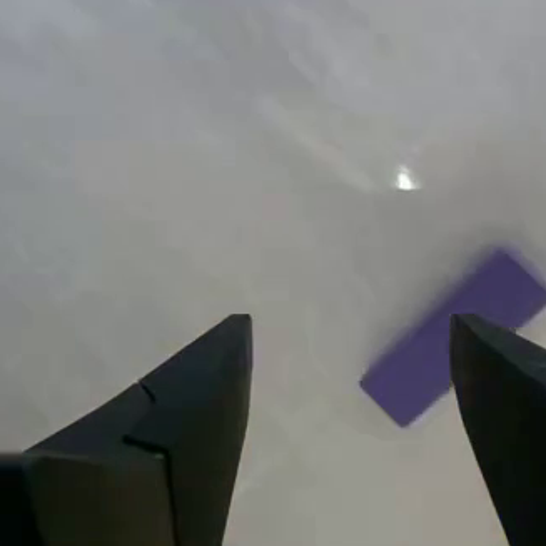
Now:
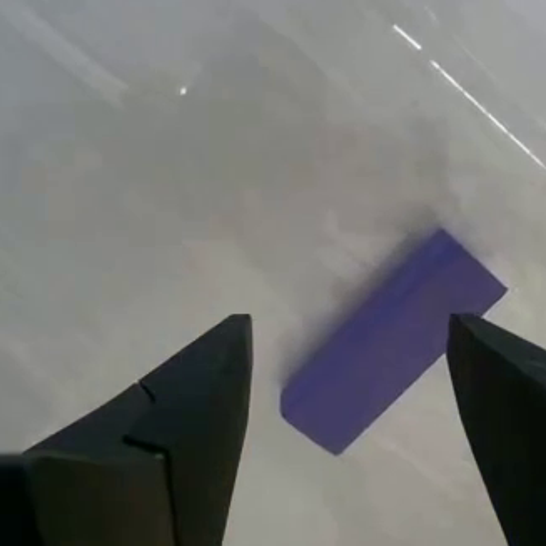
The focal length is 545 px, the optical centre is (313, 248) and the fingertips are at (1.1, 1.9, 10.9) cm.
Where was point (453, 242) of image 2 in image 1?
[508, 259]
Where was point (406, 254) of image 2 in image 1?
[476, 267]
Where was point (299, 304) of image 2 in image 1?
[386, 298]
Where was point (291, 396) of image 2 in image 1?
[372, 374]
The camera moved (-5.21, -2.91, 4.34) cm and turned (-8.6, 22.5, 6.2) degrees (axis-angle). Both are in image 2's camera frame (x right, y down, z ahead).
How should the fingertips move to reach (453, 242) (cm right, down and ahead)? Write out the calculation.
In image 1: (508, 259)
Lens distortion: small
Corrected for the turn = (508, 259) rotated by (8.6, -22.5, -6.2) degrees = (283, 169)
Shift in x = 283 - 453 = -170 px
Pixels from centre = 283 - 313 = -30 px
Depth = (focal length · move right - pixels from centre · move ahead) / shift = (545 · (-5.21) - (-30) · 4.34) / (-170) = (-2839.45 - (-130.2)) / (-170) = -2709.25 / (-170) = 15.9 cm
Right of the camera = (x - centre x) · depth / focal length = (453 - 313) · 15.9 / 545 = 4.1 cm
Down from the camera = (y - centre y) · depth / focal length = (242 - 248) · 15.9 / 545 = -0.2 cm
Offset = (right, down, depth) - fingertips = (4.1, -0.2, 15.9) - (1.1, 1.9, 10.9) = (3.0, -2.1, 5.0) cm
Would the fingertips close on that exact spot? no
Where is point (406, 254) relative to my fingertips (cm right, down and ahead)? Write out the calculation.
In image 1: (476, 267)
Lens distortion: small
Corrected for the turn = (476, 267) rotated by (8.6, -22.5, -6.2) degrees = (254, 179)
Shift in x = 254 - 406 = -152 px
Pixels from centre = 254 - 313 = -59 px
Depth = (focal length · move right - pixels from centre · move ahead) / shift = (545 · (-5.21) - (-59) · 4.34) / (-152) = (-2839.45 - (-256.06)) / (-152) = -2583.39 / (-152) = 17.0 cm
Right of the camera = (x - centre x) · depth / focal length = (406 - 313) · 17.0 / 545 = 2.9 cm
Down from the camera = (y - centre y) · depth / focal length = (254 - 248) · 17.0 / 545 = 0.2 cm
Offset = (right, down, depth) - fingertips = (2.9, 0.2, 17.0) - (1.1, 1.9, 10.9) = (1.8, -1.7, 6.1) cm
Would the fingertips close on that exact spot? no
